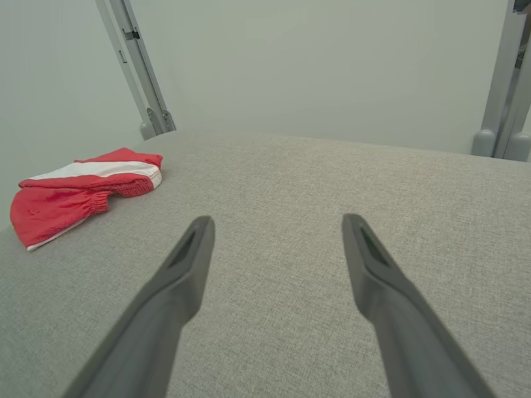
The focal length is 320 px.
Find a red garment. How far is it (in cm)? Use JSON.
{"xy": [62, 195], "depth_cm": 44.2}
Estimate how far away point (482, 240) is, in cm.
27.8
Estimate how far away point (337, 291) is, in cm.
26.2
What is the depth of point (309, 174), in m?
0.410
